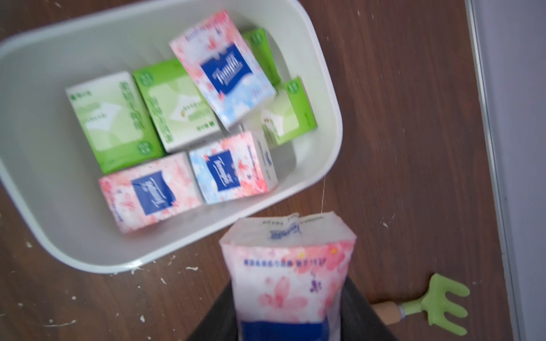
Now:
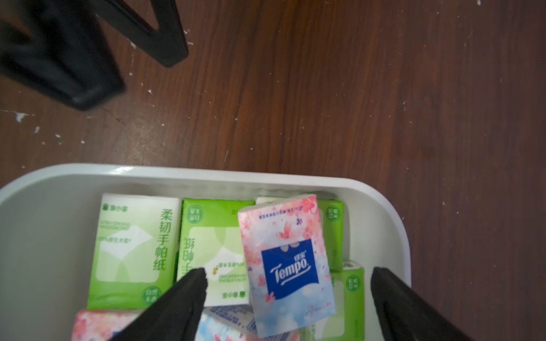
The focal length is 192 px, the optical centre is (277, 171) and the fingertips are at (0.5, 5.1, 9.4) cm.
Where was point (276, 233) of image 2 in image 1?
[204, 47]
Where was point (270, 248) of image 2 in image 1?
[204, 59]
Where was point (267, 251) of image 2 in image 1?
[204, 63]
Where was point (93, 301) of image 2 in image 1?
[106, 167]
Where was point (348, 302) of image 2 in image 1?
[294, 102]
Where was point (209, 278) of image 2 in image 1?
[181, 121]
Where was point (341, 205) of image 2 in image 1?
[261, 30]
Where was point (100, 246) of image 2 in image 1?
[86, 126]
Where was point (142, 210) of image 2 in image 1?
[102, 88]
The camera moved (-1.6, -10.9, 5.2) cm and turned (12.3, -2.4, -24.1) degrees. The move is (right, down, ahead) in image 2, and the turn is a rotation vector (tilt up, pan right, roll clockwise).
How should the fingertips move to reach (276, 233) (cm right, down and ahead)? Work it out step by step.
Match in image 1: (204, 47)
Lens distortion: small, but non-square pixels can throw off triangulation
Estimated depth: about 12.2 cm
Right of the camera: about -0.1 cm
Down from the camera: about 3.7 cm
Offset = (right, down, depth) - fingertips = (-0.1, 3.7, 12.2) - (0.5, 5.1, 9.4) = (-0.6, -1.4, 2.8) cm
Between the fingers? no
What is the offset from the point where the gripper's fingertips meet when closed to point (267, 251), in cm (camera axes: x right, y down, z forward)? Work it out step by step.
Match in image 1: (204, 63)
Lens distortion: small, but non-square pixels can throw off triangulation
Estimated depth: about 12.1 cm
Right of the camera: about -0.6 cm
Down from the camera: about 4.7 cm
Offset = (right, down, depth) - fingertips = (-0.6, 4.7, 12.1) - (0.5, 5.1, 9.4) = (-1.1, -0.4, 2.7) cm
Between the fingers? no
